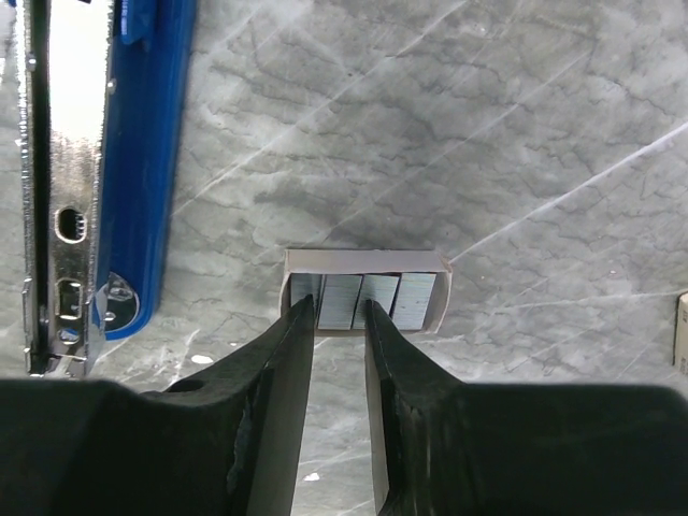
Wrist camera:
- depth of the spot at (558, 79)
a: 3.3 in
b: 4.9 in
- b: 4.9 in
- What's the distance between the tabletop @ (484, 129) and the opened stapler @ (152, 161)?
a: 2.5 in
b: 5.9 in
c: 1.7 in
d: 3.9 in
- d: 3.9 in
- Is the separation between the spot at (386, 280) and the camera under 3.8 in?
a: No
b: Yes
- a: No
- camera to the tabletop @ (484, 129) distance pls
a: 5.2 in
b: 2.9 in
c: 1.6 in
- a: 5.2 in
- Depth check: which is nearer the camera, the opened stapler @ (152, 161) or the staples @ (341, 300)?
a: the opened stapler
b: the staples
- a: the opened stapler
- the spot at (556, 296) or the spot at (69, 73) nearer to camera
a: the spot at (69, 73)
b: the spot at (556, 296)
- a: the spot at (69, 73)
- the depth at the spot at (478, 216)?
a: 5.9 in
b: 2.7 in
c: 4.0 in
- a: 5.9 in
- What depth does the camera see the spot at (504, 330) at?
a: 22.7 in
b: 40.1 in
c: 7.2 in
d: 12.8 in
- c: 7.2 in
